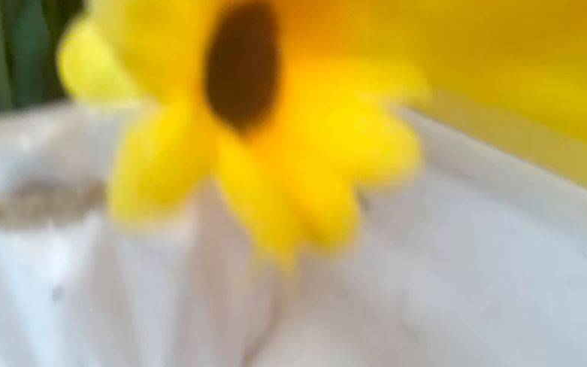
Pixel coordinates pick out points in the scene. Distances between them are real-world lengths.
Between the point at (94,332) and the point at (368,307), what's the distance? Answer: Approximately 8.4 centimetres.
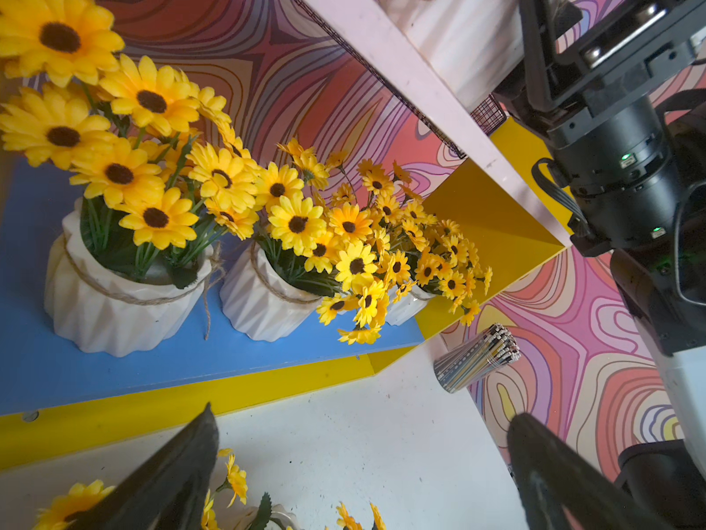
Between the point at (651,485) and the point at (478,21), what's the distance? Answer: Approximately 44.2 centimetres.
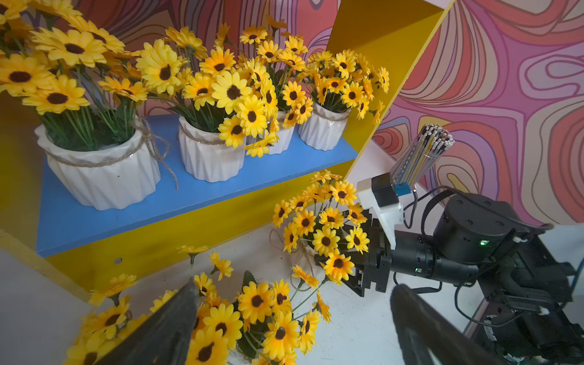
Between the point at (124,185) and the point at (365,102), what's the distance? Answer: Approximately 35.4 centimetres.
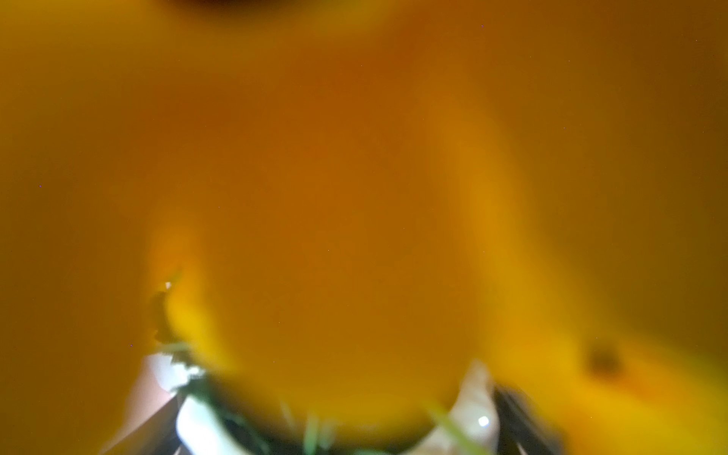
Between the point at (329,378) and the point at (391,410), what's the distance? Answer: Approximately 1.8 centimetres.
